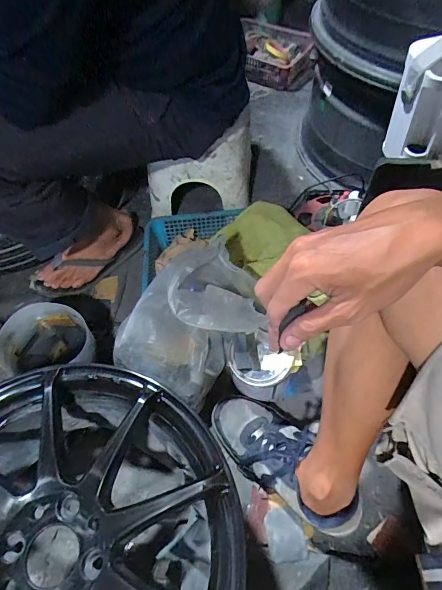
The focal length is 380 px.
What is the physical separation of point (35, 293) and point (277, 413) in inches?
22.46

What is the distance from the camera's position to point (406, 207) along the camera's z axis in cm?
27.4

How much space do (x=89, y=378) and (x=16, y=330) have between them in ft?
0.90

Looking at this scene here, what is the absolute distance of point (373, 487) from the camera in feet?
1.98

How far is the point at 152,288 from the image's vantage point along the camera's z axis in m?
0.55

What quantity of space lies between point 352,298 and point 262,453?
15.18 inches

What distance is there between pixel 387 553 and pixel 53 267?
79.4 cm

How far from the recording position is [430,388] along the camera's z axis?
33.9 cm

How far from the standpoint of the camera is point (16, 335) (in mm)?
703

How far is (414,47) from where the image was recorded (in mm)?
479

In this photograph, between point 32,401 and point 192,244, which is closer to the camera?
point 32,401

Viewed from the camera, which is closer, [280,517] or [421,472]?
[421,472]

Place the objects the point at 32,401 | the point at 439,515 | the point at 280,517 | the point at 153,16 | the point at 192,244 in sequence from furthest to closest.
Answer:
the point at 192,244 → the point at 280,517 → the point at 32,401 → the point at 153,16 → the point at 439,515

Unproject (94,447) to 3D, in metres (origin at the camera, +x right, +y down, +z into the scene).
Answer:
(-0.220, 0.264, 0.652)

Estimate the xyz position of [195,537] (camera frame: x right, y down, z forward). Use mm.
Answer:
(-32, 303, 468)

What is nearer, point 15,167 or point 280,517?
point 15,167

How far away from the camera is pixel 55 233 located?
2.036ft

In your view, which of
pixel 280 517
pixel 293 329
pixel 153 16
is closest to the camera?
pixel 293 329

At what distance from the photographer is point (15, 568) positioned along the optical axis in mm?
424

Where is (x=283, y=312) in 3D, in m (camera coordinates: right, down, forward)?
(0.051, 0.014, 0.307)

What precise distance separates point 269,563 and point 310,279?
485mm

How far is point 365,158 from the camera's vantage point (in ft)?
2.71

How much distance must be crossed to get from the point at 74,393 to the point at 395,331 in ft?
1.40
